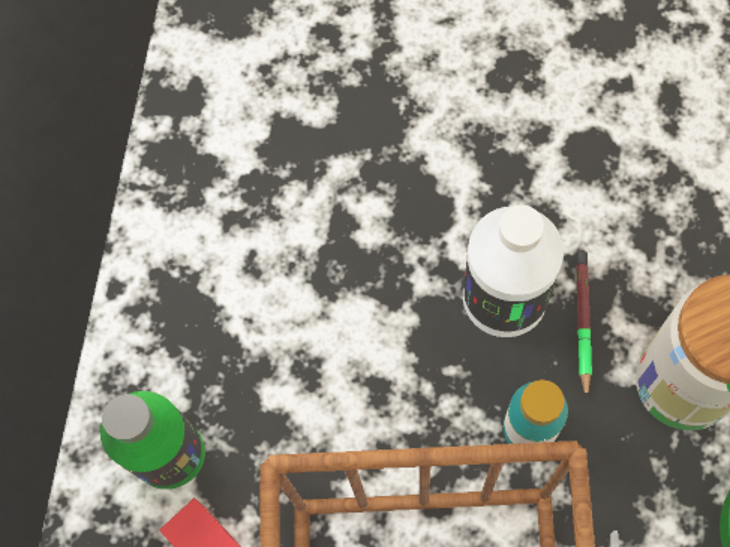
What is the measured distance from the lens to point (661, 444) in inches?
31.55

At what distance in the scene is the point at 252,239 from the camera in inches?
34.62

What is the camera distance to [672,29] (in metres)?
0.933

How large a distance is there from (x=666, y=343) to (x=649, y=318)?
0.128 m

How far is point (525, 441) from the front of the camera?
76.4cm

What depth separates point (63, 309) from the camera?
1261mm

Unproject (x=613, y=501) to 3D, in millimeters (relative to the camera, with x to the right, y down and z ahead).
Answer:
(190, 175, 788)

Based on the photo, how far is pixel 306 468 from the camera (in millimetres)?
620

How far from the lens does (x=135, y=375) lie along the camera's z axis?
0.843m

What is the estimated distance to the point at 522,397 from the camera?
73.0 cm

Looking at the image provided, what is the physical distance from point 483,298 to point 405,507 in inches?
6.56

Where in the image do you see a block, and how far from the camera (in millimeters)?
(203, 541), 773 millimeters

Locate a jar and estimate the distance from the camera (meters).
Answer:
(714, 351), 0.674 meters

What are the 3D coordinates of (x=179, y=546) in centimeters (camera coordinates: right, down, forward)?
(-13.4, 19.7, 77.3)
